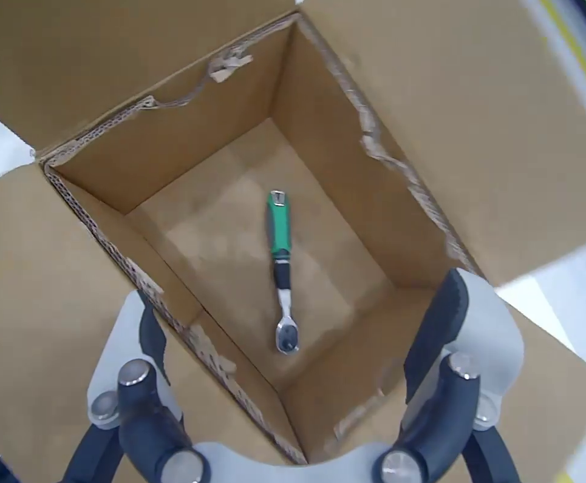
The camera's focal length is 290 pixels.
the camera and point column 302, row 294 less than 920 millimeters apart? Yes
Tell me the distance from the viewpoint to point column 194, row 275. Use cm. Approx. 35.3 centimeters
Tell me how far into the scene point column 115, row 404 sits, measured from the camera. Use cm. Approx. 8.0 centimeters
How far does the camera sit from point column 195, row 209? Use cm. Approx. 36.1 centimeters
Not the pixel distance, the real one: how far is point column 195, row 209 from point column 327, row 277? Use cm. Approx. 18.7 centimeters
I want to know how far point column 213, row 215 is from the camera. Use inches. Approx. 14.4 inches
